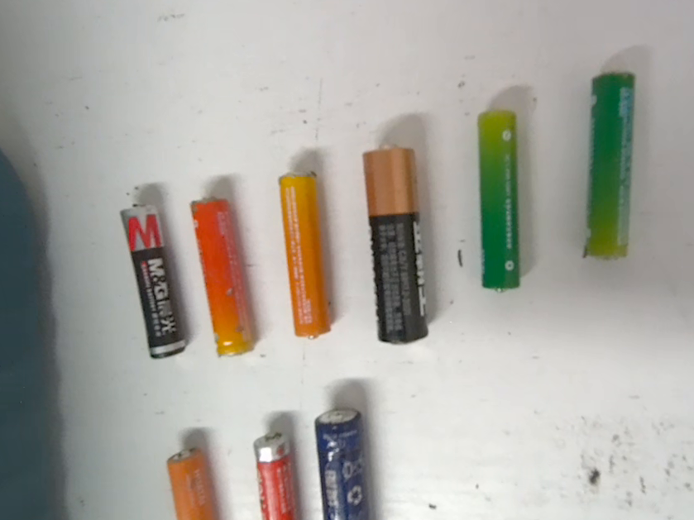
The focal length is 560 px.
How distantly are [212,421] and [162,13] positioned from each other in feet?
0.377

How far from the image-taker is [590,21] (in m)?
0.137

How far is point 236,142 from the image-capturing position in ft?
0.555

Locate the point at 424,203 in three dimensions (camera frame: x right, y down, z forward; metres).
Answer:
(0.022, -0.014, 0.153)

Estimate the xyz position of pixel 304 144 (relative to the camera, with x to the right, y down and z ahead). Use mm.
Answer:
(-11, -31, 163)

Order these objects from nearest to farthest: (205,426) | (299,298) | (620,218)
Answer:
(620,218)
(299,298)
(205,426)

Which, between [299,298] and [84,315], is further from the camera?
[84,315]

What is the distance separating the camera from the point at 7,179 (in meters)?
0.174

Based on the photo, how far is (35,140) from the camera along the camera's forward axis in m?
0.189

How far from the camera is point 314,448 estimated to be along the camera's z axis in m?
0.169

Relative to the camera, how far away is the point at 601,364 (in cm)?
14.2

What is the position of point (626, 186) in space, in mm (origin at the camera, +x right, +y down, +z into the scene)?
(70, -17, 131)

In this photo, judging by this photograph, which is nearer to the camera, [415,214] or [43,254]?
[415,214]

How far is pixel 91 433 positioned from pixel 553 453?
0.481 ft

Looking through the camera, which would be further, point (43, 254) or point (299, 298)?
point (43, 254)

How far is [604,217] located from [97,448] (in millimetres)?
170

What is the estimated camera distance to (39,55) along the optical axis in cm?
18.7

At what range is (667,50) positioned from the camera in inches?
5.21

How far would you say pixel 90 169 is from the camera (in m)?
0.184

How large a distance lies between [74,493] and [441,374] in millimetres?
130

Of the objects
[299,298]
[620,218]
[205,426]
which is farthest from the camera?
[205,426]

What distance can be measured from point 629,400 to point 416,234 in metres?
0.071

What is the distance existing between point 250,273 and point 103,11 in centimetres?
8.5
